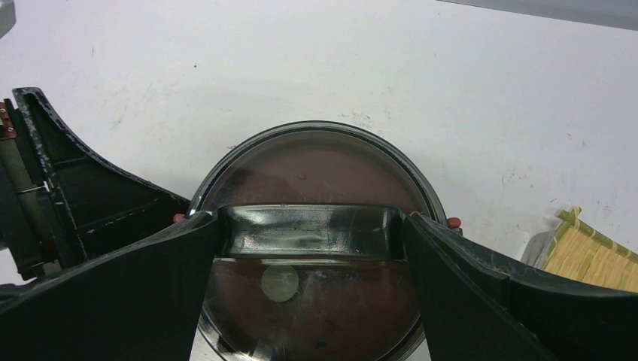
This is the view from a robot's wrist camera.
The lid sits 4.4 cm from the gripper's fingertips.
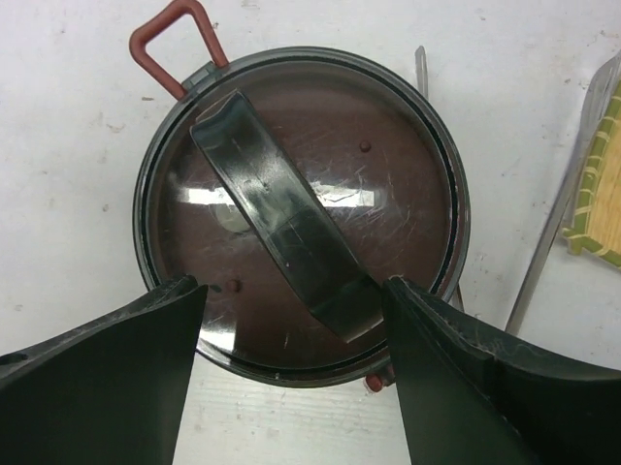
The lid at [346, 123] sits 7.4 cm from the gripper's fingertips.
